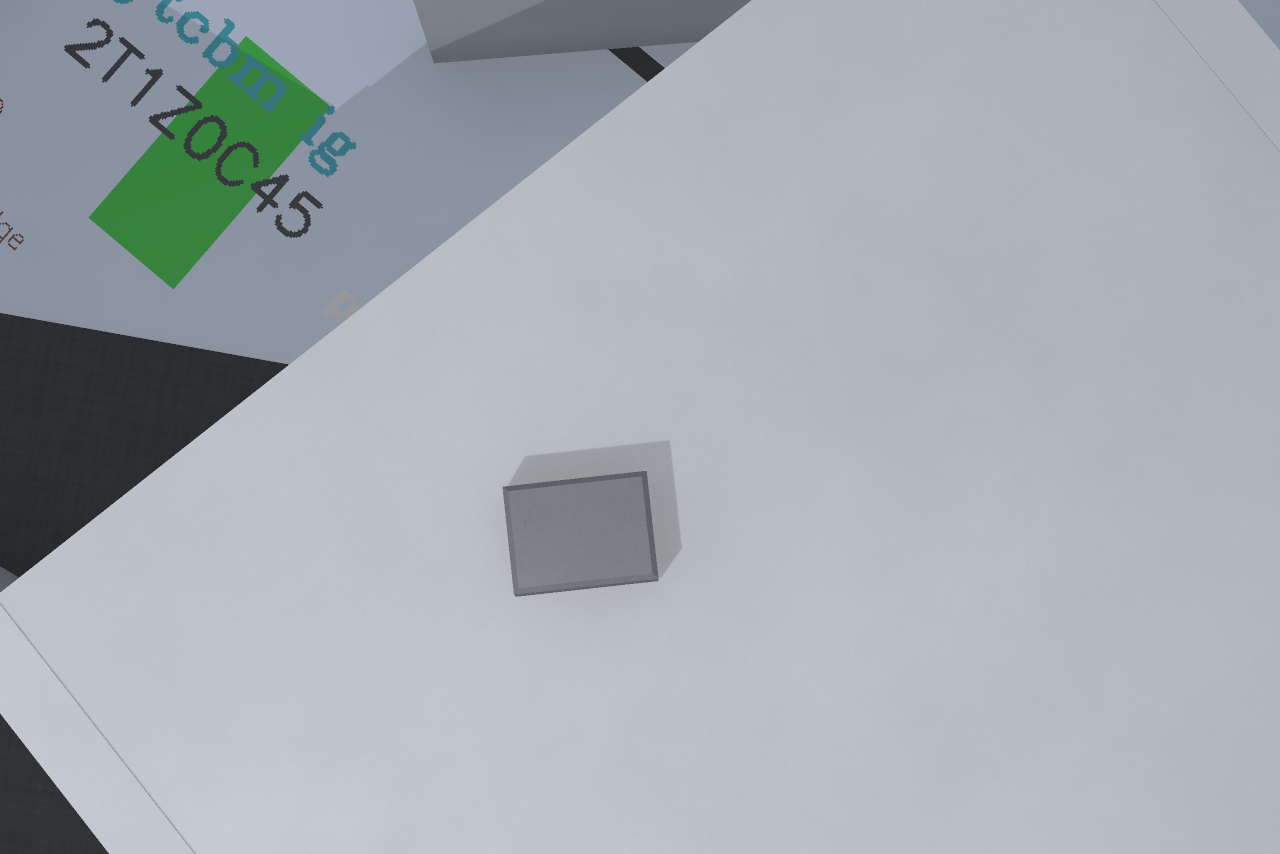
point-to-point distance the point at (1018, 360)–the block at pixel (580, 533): 11.2 cm
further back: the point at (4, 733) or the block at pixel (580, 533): The point at (4, 733)
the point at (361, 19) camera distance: 106.6 cm
